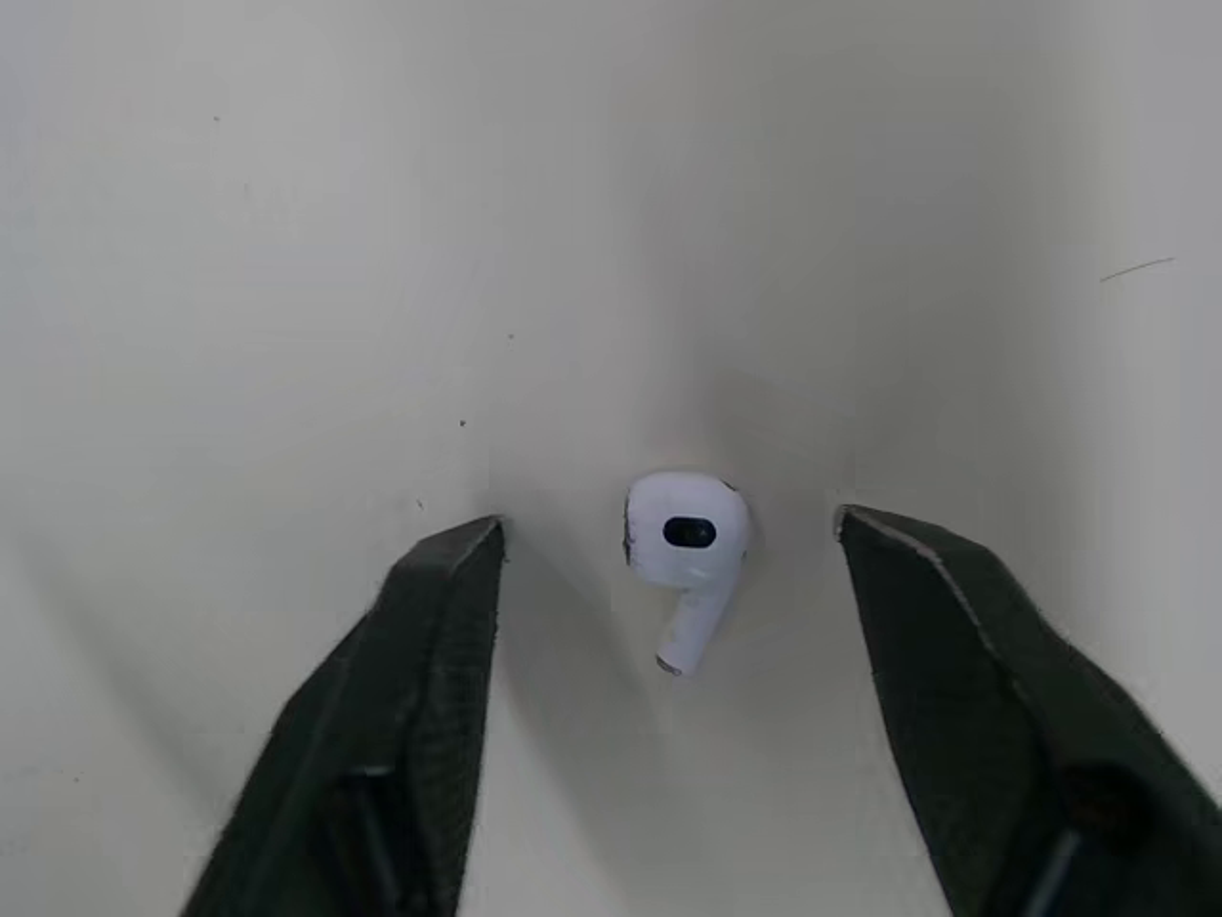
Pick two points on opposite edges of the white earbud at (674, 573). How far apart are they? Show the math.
Physical span ≈ 1.3 cm
Endpoints: (638, 573), (737, 573)
Span in pixels = 737 − 638 = 99 px
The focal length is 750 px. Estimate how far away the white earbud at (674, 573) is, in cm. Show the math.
Distance = focal length × physical span / span in pixels = 750 × 1.3 / 99 = 9.8 cm
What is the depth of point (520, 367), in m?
0.097
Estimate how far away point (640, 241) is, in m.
0.091
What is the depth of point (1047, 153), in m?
0.088
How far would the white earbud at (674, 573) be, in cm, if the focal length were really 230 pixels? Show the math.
Distance = focal length × physical span / span in pixels = 230 × 1.3 / 99 = 3.0 cm
